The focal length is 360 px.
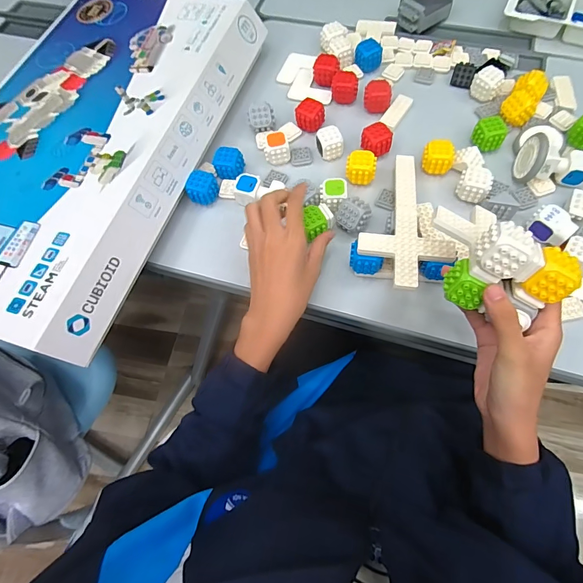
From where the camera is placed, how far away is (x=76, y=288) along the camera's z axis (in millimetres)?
384

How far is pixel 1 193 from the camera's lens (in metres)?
0.460

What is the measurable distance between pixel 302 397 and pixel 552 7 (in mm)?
735

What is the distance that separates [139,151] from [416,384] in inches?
19.35

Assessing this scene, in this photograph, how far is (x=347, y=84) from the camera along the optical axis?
0.520 meters

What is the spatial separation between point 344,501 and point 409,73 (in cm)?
58.4

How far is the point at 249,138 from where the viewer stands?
537mm

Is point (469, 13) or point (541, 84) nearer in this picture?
point (541, 84)

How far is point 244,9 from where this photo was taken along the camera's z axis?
545mm

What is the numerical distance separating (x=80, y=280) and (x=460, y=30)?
2.266 ft

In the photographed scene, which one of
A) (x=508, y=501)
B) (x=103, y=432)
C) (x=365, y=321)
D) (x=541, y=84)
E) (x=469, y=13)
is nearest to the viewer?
(x=508, y=501)

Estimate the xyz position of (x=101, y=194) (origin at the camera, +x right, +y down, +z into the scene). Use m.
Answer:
(-0.212, -0.110, 0.427)

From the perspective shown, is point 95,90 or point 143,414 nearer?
point 95,90

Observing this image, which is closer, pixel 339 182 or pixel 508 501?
pixel 508 501

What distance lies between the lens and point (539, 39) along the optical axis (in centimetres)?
55.5

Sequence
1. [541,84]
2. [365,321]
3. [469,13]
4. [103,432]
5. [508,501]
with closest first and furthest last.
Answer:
[508,501] → [365,321] → [541,84] → [469,13] → [103,432]

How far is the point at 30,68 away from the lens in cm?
56.4

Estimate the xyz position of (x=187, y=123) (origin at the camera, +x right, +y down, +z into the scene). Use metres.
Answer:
(-0.130, -0.213, 0.475)

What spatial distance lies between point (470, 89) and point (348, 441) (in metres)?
0.515

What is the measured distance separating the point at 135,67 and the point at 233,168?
207mm

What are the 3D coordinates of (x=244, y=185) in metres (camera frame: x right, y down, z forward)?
(-0.057, -0.132, 0.461)

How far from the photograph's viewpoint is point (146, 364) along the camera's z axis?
105.4cm

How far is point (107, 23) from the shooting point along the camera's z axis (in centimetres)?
58.2
